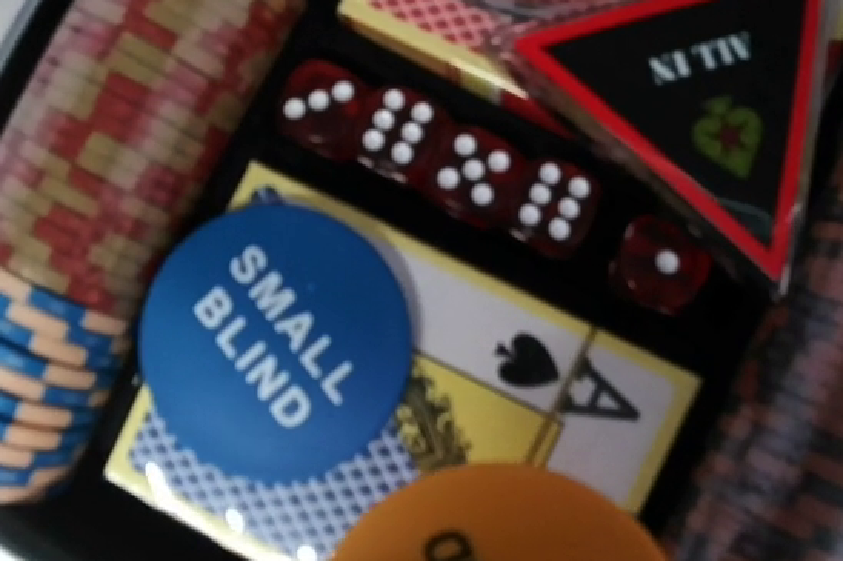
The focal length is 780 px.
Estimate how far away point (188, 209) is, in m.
0.137
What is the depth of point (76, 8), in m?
0.125
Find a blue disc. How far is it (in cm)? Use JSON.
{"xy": [274, 340], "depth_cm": 13.1}
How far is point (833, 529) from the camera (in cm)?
11.4
